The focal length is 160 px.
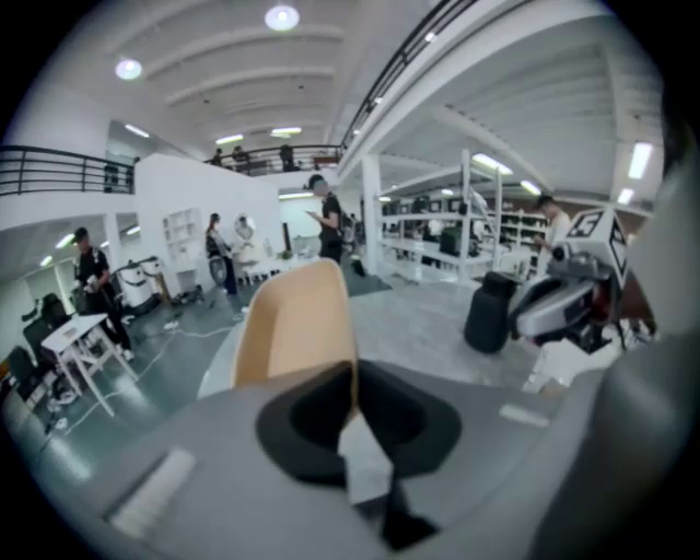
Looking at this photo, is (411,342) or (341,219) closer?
(411,342)

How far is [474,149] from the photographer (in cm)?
215.0

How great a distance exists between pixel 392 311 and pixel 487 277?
36.5cm

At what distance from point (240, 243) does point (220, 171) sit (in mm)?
1670

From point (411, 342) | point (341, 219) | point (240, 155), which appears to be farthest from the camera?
point (240, 155)

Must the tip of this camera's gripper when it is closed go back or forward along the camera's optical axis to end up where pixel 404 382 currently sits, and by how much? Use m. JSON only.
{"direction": "back", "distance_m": 0.040}

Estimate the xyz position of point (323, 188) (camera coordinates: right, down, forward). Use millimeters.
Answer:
(-299, -1001, 1627)

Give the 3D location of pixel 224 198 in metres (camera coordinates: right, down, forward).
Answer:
(-2.685, -1.763, 2.780)

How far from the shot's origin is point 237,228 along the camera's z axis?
3047mm

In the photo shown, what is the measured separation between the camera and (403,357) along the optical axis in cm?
40.7

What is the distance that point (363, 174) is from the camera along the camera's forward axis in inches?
107.54

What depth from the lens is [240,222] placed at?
3.04 metres

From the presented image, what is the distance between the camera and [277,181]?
13.291 feet

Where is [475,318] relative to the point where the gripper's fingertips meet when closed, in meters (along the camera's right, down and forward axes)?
(0.327, 0.049, 0.267)

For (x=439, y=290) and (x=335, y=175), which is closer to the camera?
(x=439, y=290)

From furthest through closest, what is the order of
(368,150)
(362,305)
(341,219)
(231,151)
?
1. (231,151)
2. (368,150)
3. (341,219)
4. (362,305)

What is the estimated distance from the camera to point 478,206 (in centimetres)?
117.9

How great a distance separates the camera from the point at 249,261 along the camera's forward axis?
3093 mm

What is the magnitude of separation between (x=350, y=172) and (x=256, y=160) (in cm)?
316.7

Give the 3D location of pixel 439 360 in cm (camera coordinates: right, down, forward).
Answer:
(23.2, 20.9, 37.9)

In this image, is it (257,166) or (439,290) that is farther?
(257,166)

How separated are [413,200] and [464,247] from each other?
103.2cm

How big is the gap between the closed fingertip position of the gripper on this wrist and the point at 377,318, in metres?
0.50

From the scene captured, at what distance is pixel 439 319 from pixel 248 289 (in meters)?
3.36

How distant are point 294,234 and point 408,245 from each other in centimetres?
435.6

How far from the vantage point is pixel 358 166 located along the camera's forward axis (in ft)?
10.27

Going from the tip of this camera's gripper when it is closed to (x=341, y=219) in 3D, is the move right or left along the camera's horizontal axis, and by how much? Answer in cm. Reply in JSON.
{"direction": "left", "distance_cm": 10.8}
